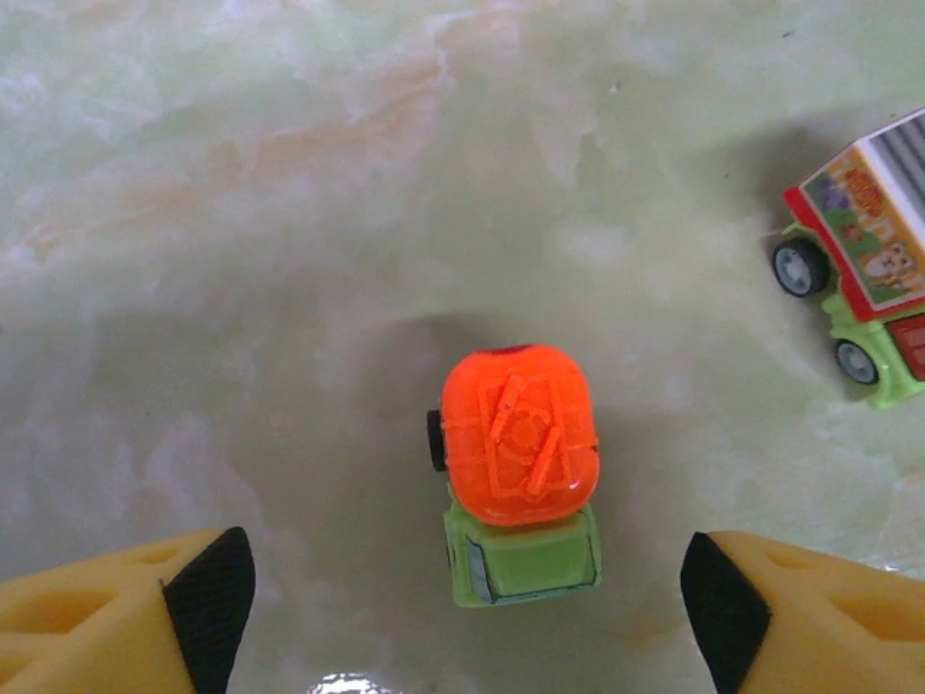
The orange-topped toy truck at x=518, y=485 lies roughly 1.2 cm from the fingertips.
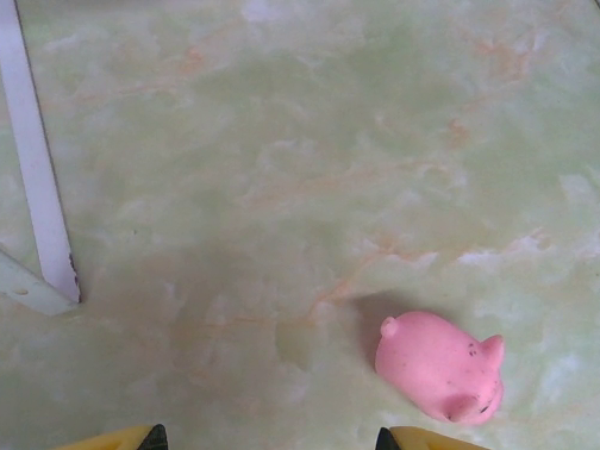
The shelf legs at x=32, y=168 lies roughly 15.3 cm from the fingertips.
